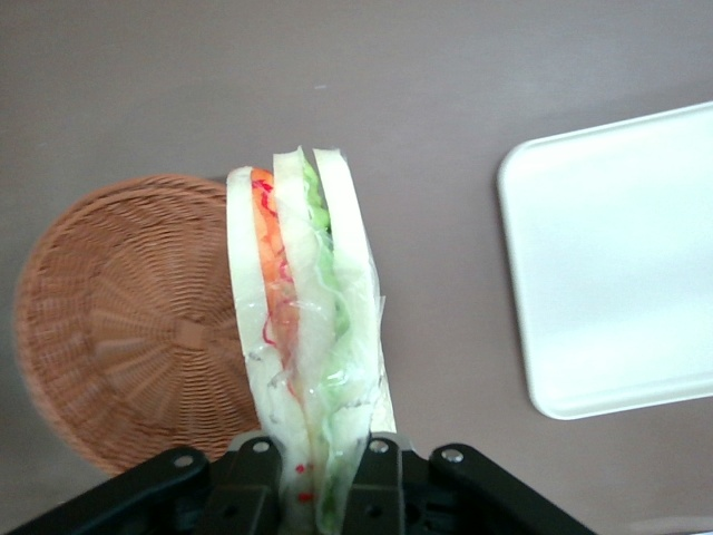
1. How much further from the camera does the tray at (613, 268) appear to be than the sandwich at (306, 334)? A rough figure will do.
Something like 26 cm.
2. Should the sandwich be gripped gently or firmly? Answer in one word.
gently
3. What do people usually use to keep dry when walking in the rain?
an umbrella
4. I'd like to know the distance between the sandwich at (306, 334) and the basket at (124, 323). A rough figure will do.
Somewhere around 34 cm.
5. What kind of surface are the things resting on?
a plain grey surface
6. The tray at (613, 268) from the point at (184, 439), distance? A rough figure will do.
Somewhere around 44 cm.
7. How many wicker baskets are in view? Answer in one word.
one
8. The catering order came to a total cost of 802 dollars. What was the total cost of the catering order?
802 dollars
